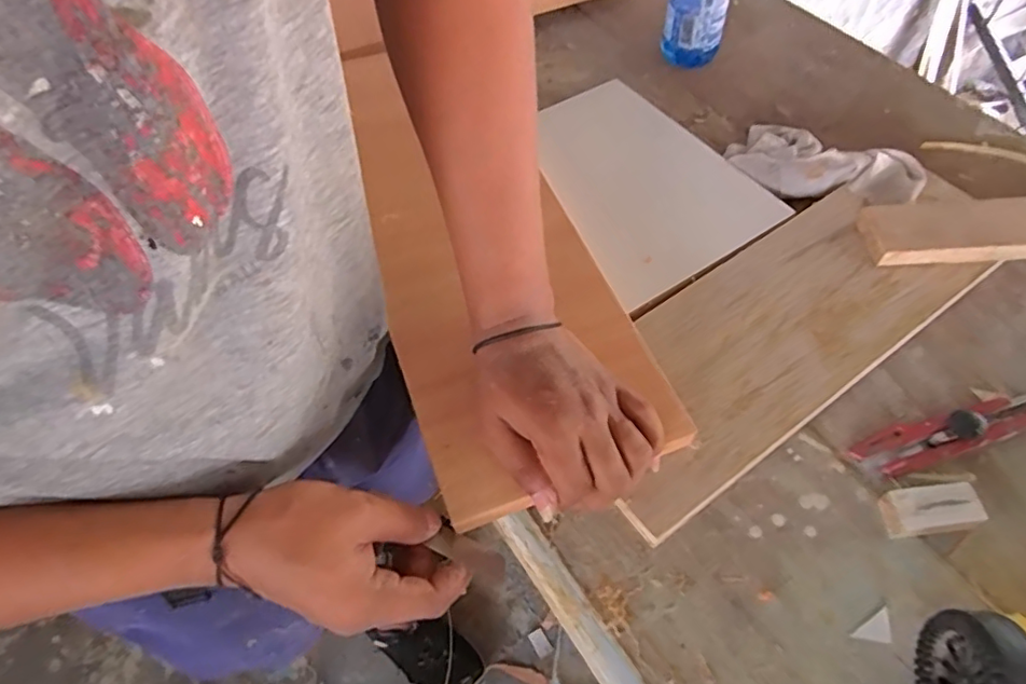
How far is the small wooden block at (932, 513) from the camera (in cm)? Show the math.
Edges: (880, 517), (981, 501)
Actual size ≈ 6.5 cm
Apparent size = √((981 - 880)² + (517 - 501)²) = 102 px
Focal length ≈ 600 px
Depth = focal length × actual size / apparent size = 600 × 6.5 / 102 = 38.2 cm
